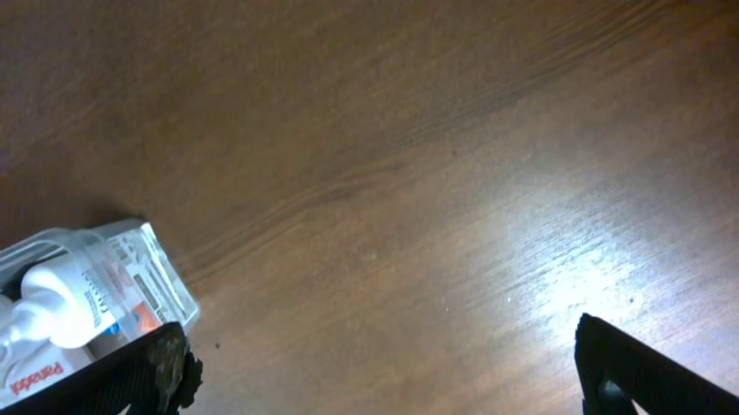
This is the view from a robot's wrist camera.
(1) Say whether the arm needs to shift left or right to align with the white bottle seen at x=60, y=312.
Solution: Left
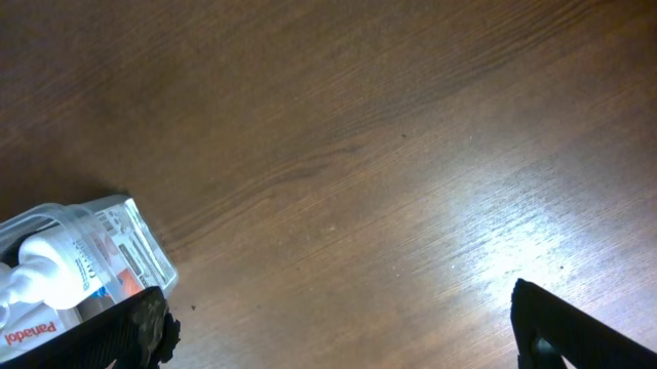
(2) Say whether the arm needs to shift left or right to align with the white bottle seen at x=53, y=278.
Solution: Left
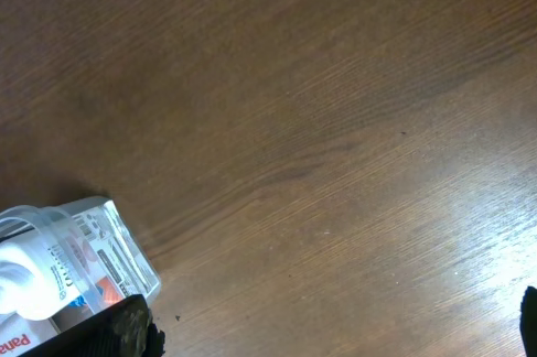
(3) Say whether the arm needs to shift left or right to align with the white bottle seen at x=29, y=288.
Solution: Left
